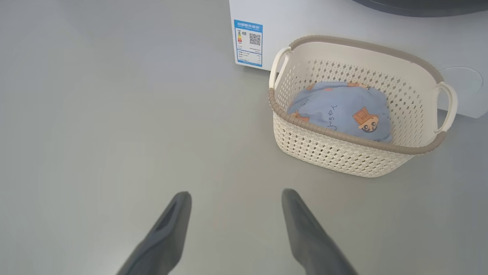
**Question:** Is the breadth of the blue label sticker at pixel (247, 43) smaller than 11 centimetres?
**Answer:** Yes

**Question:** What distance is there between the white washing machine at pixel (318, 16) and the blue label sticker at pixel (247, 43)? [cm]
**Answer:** It comes to 16.3 centimetres.

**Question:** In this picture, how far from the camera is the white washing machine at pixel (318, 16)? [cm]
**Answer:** It's roughly 41.4 centimetres from the lens.

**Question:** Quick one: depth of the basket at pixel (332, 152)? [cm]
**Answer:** The basket at pixel (332, 152) sits about 38.7 centimetres away.

